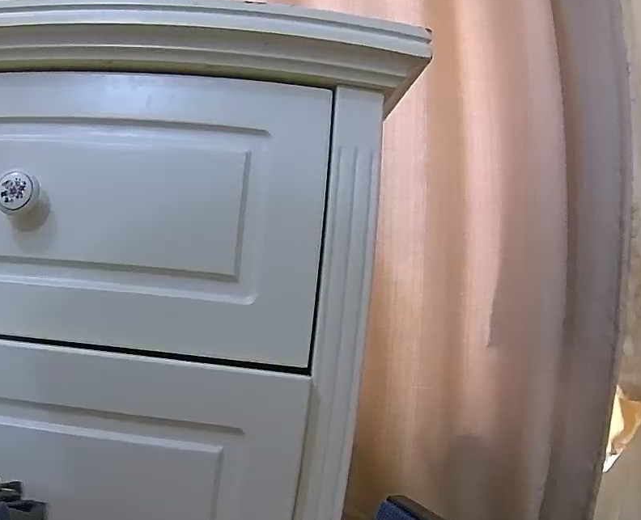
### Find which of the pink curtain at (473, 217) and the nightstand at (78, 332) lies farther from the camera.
The pink curtain

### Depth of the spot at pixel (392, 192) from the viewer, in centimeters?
90.0 cm

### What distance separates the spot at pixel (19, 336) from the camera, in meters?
0.359 m

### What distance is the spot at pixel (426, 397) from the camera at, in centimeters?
88.5 cm

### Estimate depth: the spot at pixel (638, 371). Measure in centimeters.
81.9 cm

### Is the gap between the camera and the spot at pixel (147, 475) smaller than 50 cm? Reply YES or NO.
YES

